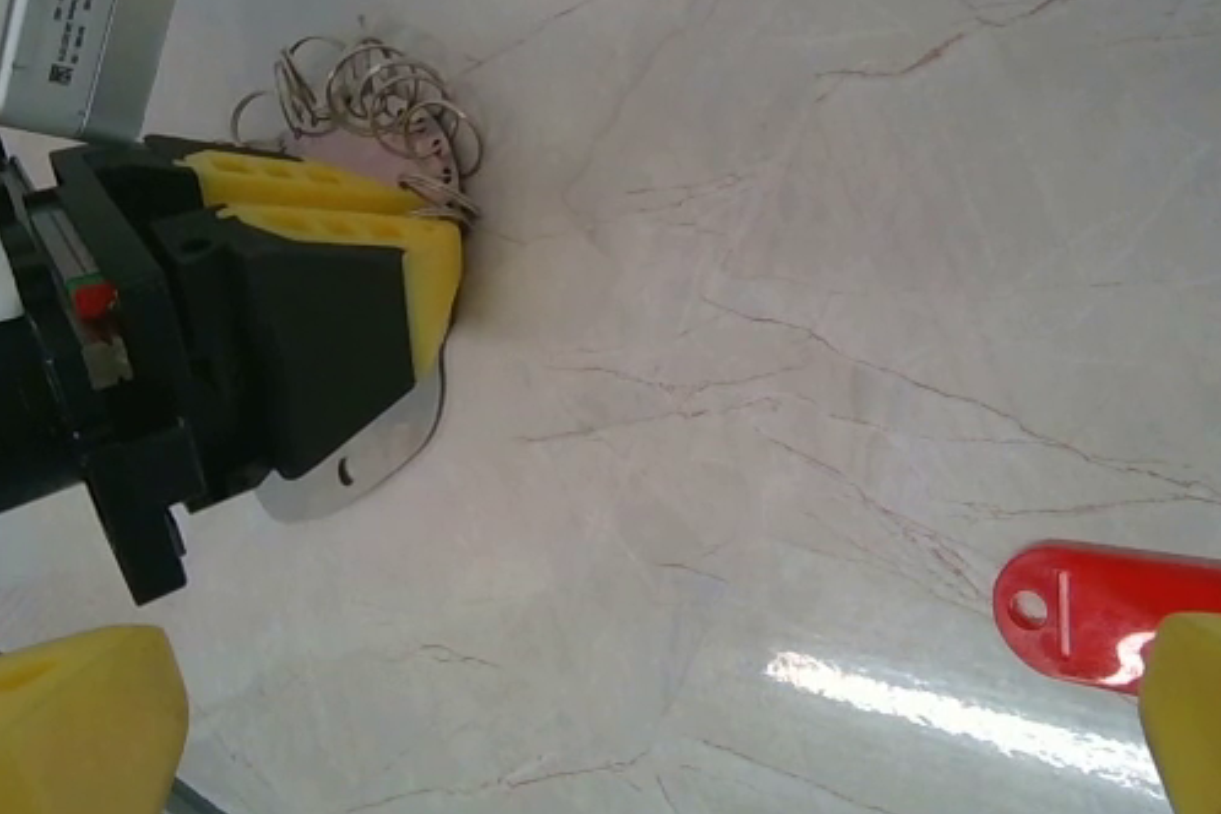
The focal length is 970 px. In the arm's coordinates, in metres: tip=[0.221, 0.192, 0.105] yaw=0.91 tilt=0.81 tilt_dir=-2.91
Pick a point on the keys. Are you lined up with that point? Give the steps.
Keys: at (1133, 611)
Spot straight below the gripper: (1009, 513)
Gap right in the image ≈ 0.019 m
Gap up in the image ≈ -0.013 m
Image right, in the arm's axes = (cos(yaw), sin(yaw)) = (cos(0.91), sin(0.91)) = (0.614, 0.790)
Image up, in the arm's axes = (-sin(yaw), cos(yaw)) = (-0.790, 0.614)
Move = gap right · image right + gap up · image up = 0.019 · (0.614, 0.790) + (-0.013) · (-0.790, 0.614) = (0.022, 0.007) m
Target = tip + move = (0.221, 0.192) + (0.022, 0.007) = (0.243, 0.199) m
Length of the move = √(0.022² + 0.007²) = 0.023 m
Lined up (within 0.02 m)? 0.023 ≥ 0.02, so no
